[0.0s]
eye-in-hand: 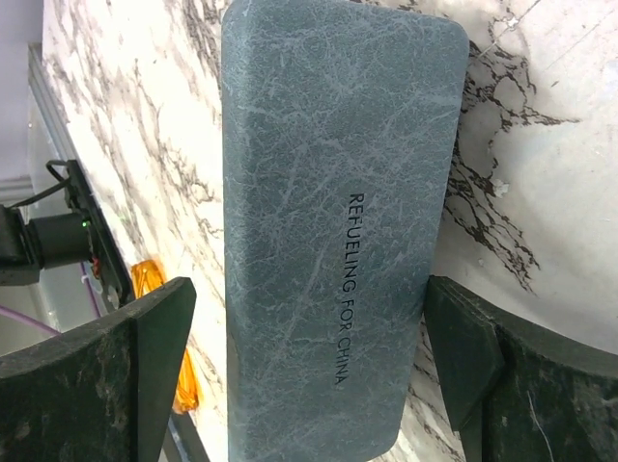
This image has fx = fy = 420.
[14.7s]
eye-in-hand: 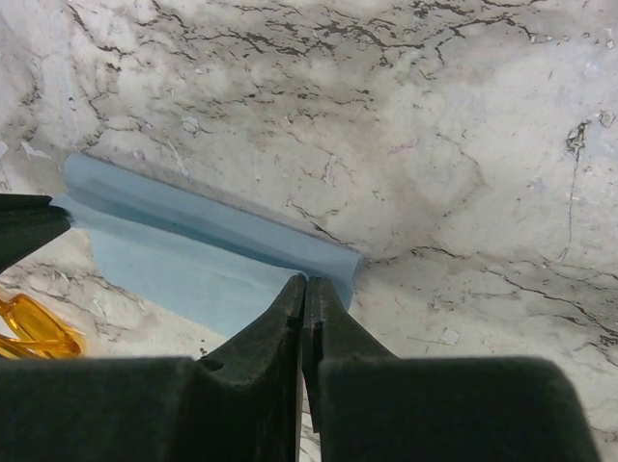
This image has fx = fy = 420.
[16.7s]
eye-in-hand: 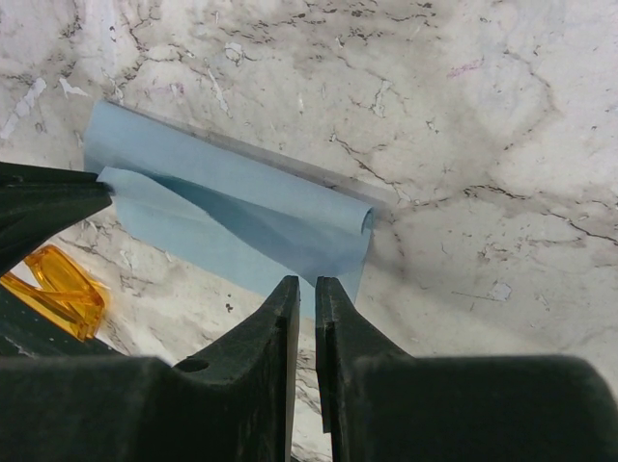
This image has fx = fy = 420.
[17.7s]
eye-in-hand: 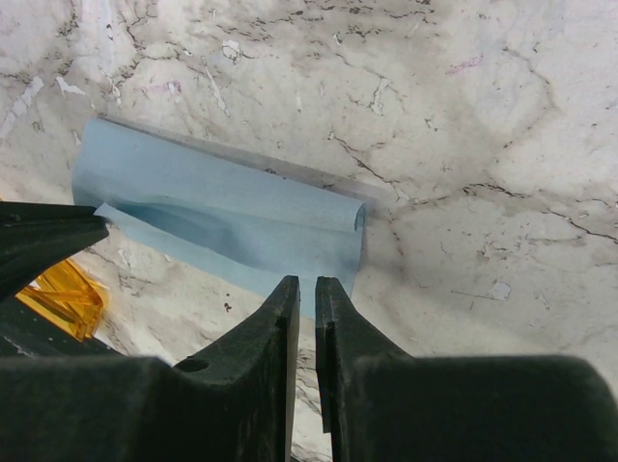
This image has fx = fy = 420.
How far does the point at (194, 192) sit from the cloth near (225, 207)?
1.6 cm
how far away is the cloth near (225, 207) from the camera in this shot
17.7 cm
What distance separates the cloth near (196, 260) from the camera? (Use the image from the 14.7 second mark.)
19.5 cm
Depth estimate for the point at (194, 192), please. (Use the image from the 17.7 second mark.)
18.0 cm
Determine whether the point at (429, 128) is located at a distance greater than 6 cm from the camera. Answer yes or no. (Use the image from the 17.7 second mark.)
yes
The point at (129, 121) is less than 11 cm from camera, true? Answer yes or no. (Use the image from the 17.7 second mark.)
no
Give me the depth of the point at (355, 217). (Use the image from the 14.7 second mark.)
15.4 cm
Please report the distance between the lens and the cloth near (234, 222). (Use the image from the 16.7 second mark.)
17.9 cm
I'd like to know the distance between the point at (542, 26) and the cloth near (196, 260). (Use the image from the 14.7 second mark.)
15.8 cm
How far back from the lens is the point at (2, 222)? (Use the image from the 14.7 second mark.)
15.3 cm
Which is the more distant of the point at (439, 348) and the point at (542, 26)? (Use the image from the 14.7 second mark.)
the point at (439, 348)
